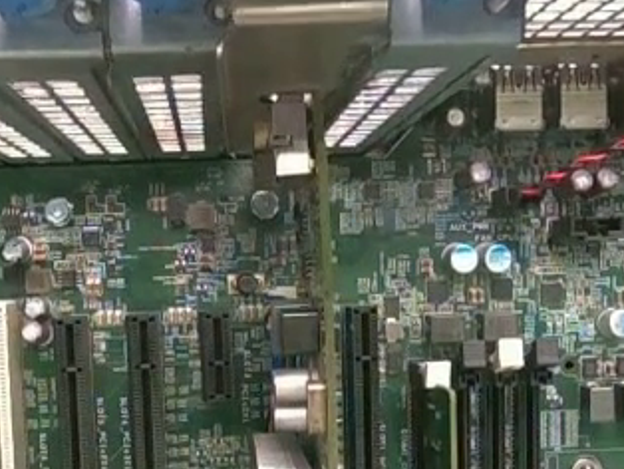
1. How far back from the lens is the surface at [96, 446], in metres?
Around 0.217 metres.
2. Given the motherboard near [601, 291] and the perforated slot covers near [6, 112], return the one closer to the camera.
The perforated slot covers, by the look of it.
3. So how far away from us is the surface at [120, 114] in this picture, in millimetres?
The camera is 158 millimetres from the surface at [120, 114].
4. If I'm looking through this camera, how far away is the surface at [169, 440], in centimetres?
The camera is 22.0 centimetres from the surface at [169, 440].
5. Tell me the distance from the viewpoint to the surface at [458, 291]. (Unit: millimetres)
232 millimetres from the camera.
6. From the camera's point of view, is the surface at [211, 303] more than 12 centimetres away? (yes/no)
yes
